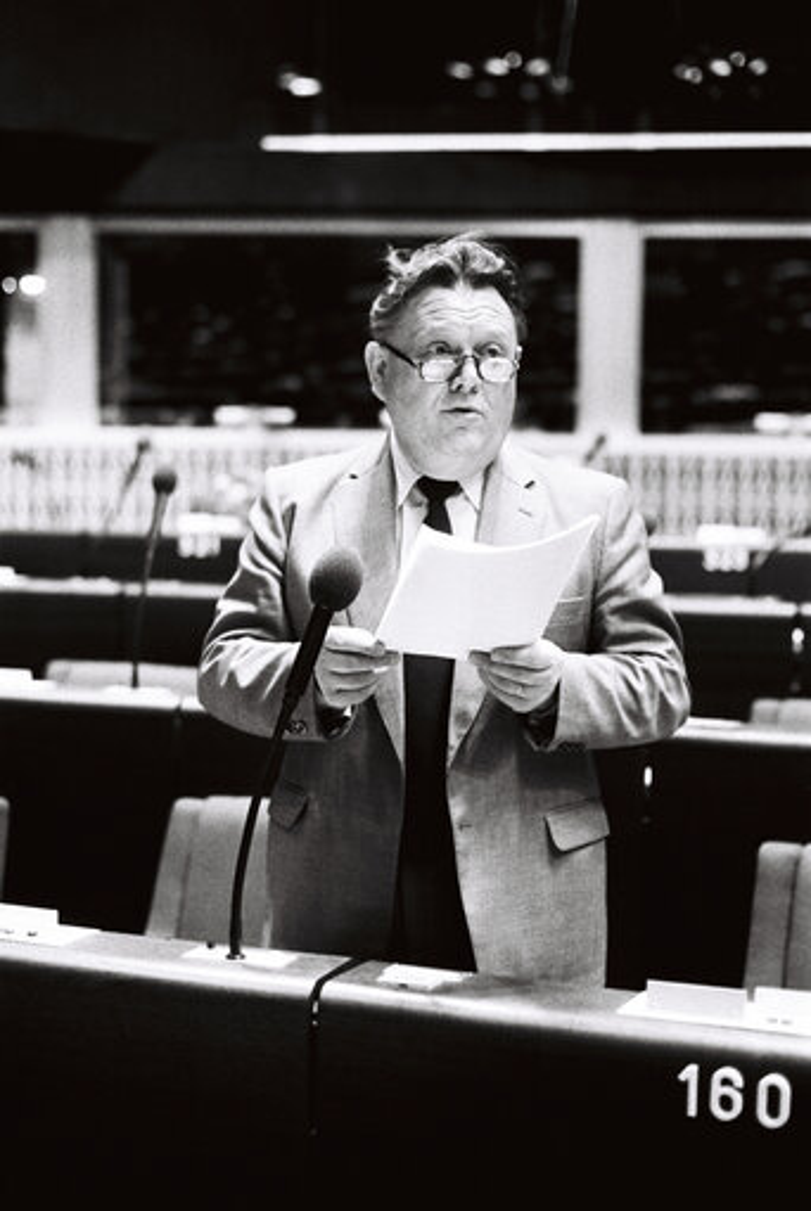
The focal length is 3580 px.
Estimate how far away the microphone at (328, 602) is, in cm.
346.1
